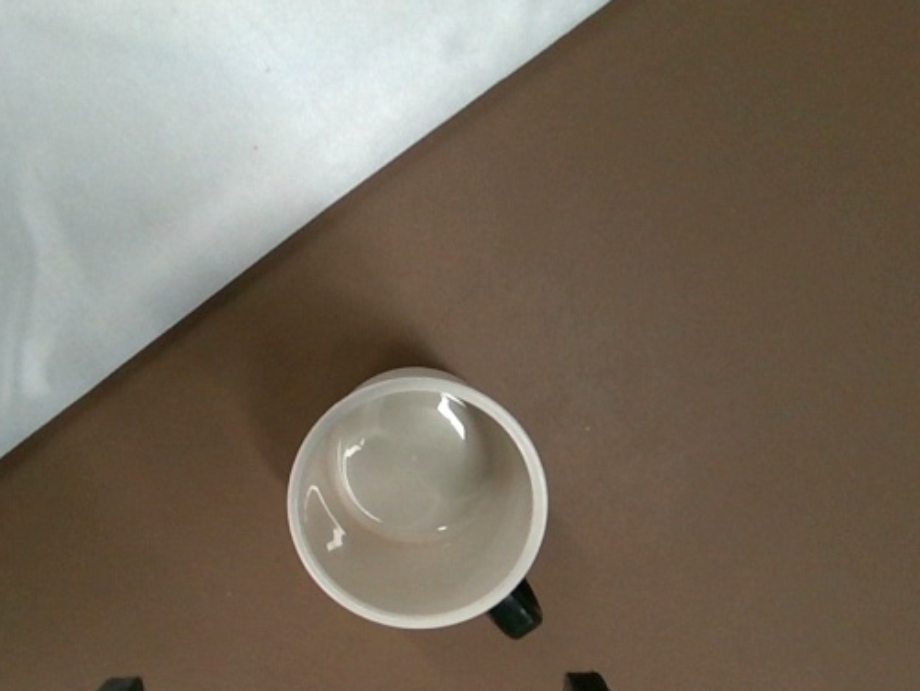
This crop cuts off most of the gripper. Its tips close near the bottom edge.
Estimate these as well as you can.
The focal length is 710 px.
the mug side relative to gripper (left/right) - Right.
the mug z distance from camera - 0.339 meters.
the mug up/down from approach axis (gripper frame) - 0.005 meters up.
